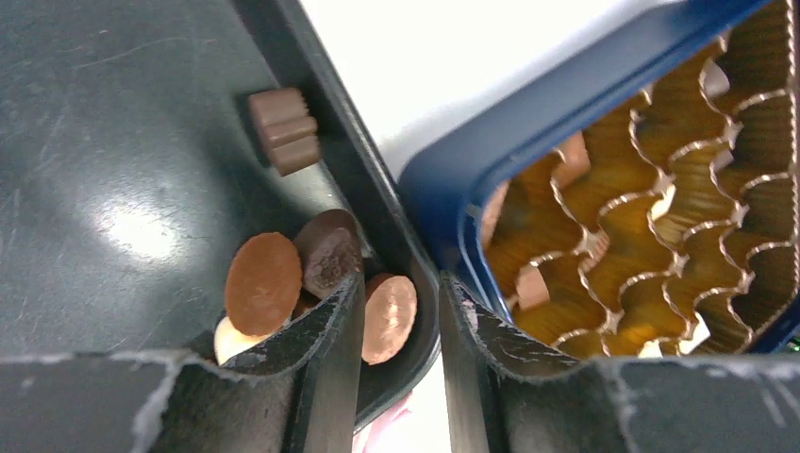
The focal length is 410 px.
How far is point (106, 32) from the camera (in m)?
0.119
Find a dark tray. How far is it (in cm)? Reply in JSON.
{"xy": [142, 188], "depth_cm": 13.3}
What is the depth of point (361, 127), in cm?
13.6
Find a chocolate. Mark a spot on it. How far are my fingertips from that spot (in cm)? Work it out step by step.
Where the fingertips would meet: at (401, 279), depth ~ 14.9 cm
Chocolate: at (265, 273), depth ~ 14.0 cm
Forward = object depth - fingertip depth = 14.0 - 14.9 = -0.9 cm
Right of the fingertips ~ -4.6 cm
Down from the fingertips ~ -0.3 cm
Distance = sqrt(forward**2 + right**2 + down**2) = sqrt((-0.9)**2 + (-4.6)**2 + (-0.3)**2) = 4.7 cm
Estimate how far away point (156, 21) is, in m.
0.123
